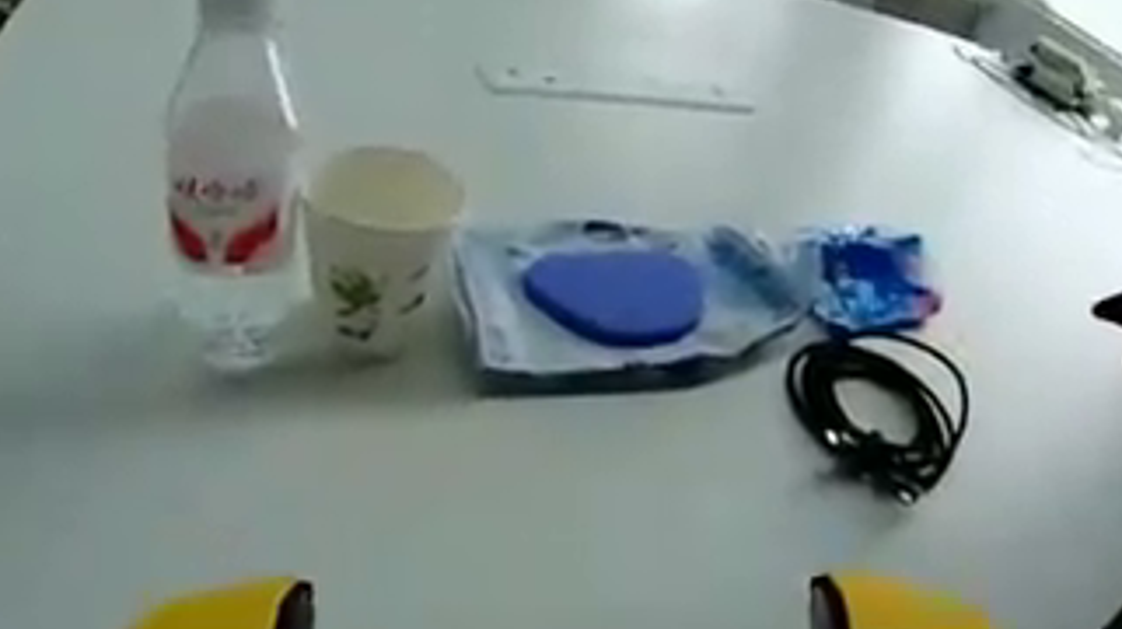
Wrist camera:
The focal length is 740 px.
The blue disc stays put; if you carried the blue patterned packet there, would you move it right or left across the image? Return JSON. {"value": "left"}
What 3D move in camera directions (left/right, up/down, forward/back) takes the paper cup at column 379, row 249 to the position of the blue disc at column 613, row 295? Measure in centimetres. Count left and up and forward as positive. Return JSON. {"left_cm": -10.2, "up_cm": -2.3, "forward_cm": 11.1}
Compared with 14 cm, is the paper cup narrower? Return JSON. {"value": true}
